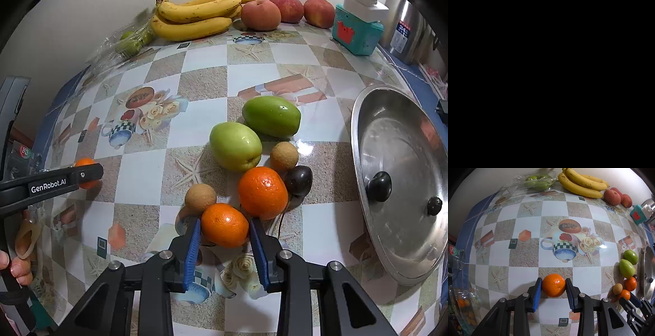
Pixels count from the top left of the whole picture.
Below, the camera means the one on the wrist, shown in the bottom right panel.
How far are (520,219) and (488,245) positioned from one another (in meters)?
0.112

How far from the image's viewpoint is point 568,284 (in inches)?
3.75

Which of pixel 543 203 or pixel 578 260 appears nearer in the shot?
pixel 578 260

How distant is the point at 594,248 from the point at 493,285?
0.822 ft

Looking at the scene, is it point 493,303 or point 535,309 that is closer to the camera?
point 535,309

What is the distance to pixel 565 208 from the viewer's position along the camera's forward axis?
178 mm

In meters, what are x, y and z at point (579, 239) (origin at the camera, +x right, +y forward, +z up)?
(0.058, 0.162, 0.041)

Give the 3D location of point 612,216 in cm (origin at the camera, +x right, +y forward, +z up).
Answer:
(19.6, 18.0, 14.1)

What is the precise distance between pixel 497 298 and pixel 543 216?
0.230 m

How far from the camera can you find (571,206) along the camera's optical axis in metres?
0.180

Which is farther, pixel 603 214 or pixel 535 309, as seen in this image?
pixel 603 214

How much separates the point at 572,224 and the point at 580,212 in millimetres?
53

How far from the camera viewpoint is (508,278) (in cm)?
14.6

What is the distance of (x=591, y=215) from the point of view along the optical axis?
0.576ft

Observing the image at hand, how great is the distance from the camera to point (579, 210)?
177 millimetres

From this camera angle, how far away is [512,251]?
0.517ft

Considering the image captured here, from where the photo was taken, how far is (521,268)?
151mm
